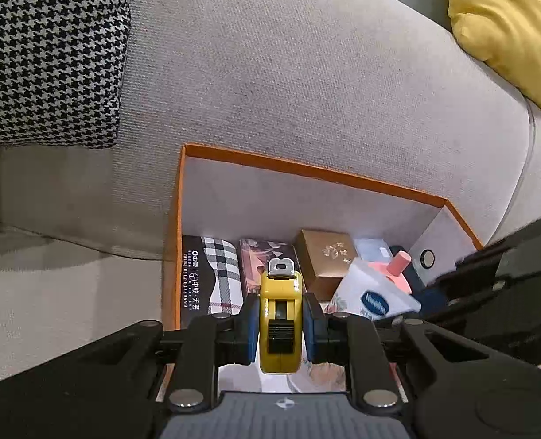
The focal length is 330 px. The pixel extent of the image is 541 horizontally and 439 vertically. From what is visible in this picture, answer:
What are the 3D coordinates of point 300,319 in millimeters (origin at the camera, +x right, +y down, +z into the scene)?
(12, 43, 136)

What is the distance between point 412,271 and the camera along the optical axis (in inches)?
13.94

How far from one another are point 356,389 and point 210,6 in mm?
262

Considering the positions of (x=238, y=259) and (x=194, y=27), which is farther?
(x=238, y=259)

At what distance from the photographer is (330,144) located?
29.2 centimetres

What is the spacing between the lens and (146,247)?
30.0 centimetres

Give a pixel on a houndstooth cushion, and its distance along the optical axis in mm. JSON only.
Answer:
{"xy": [40, 25], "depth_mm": 129}

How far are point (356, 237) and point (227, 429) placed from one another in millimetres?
318

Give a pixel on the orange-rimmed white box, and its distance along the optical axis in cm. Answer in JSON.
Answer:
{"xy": [310, 169], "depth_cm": 28.2}

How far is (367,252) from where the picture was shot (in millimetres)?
337

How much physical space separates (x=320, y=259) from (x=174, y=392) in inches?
9.91

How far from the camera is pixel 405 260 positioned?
27.2 cm

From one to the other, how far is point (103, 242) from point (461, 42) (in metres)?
0.455

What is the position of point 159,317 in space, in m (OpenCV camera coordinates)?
(-0.094, 0.082, 0.260)

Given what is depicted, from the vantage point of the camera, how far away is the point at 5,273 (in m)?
0.225

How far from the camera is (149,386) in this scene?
73mm

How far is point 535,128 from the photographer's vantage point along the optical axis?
14.98 inches

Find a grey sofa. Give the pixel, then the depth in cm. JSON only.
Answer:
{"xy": [305, 60], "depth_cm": 25.4}

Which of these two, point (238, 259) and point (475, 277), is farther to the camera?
point (238, 259)

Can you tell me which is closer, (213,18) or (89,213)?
(213,18)

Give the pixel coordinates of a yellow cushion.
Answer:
(536, 3)

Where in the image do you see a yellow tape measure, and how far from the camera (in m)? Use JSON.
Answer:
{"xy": [281, 308], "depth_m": 0.140}
